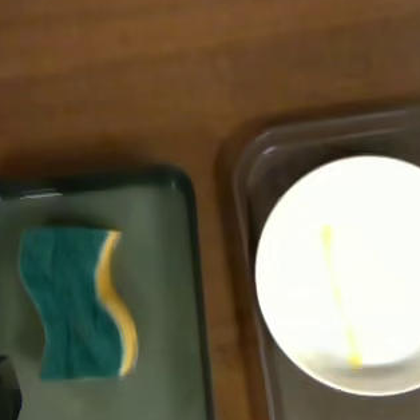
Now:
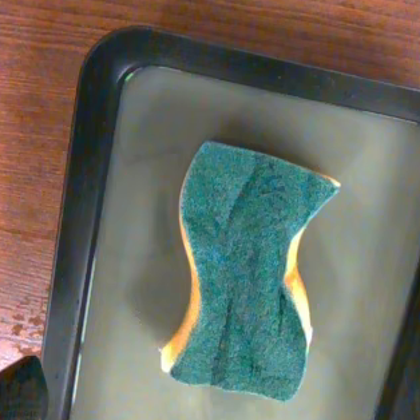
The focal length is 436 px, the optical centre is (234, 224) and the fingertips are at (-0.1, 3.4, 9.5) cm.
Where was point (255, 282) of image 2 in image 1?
[74, 305]
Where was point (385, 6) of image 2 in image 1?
[123, 130]
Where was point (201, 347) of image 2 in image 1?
[53, 356]
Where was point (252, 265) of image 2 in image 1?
[71, 296]
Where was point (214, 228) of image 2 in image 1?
[44, 280]
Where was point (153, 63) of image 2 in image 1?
out of view
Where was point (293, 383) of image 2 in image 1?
[116, 362]
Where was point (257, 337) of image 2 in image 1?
[88, 339]
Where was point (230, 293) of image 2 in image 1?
[66, 317]
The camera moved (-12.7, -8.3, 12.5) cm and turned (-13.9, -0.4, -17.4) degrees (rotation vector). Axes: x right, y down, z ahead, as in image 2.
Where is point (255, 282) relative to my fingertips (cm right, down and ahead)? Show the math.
In image 1: (74, 305)
Lens distortion: small
Corrected for the turn = (74, 305) rotated by (13.9, 0.4, 17.4) degrees = (77, 149)
Disparity in x = 77 − 255 = -178 px
Pixels from centre = 77 − 234 = -157 px
Depth = (focal length × move right − pixels from centre × move ahead) ÷ disparity = (436 × (-12.7) − (-157) × 12.5) ÷ (-178) = (-5537.2 − (-1962.5)) ÷ (-178) = -3574.7 ÷ (-178) = 20.1 cm
Right of the camera = (x − centre x) × depth ÷ focal length = (255 − 234) × 20.1 ÷ 436 = 1.0 cm
Down from the camera = (y − centre y) × depth ÷ focal length = (282 − 224) × 20.1 ÷ 436 = 2.7 cm
From the fingertips = (right, down, depth) − fingertips = (1.0, 2.7, 20.1) − (-0.1, 3.4, 9.5) = (1.1, -0.7, 10.6) cm
Between the fingers? no
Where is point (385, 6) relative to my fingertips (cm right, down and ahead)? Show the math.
In image 1: (123, 130)
Lens distortion: small
Corrected for the turn = (123, 130) rotated by (13.9, 0.4, 17.4) degrees = (169, -20)
Disparity in x = 169 − 385 = -216 px
Pixels from centre = 169 − 234 = -65 px
Depth = (focal length × move right − pixels from centre × move ahead) ÷ disparity = (436 × (-12.7) − (-65) × 12.5) ÷ (-216) = (-5537.2 − (-812.5)) ÷ (-216) = -4724.7 ÷ (-216) = 21.9 cm
Right of the camera ≈ 7.7 cm
Down from the camera ≈ -11.1 cm
From the fingertips = (right, down, depth) − fingertips = (7.7, -11.1, 21.9) − (-0.1, 3.4, 9.5) = (7.8, -14.5, 12.4) cm
Between the fingers? no
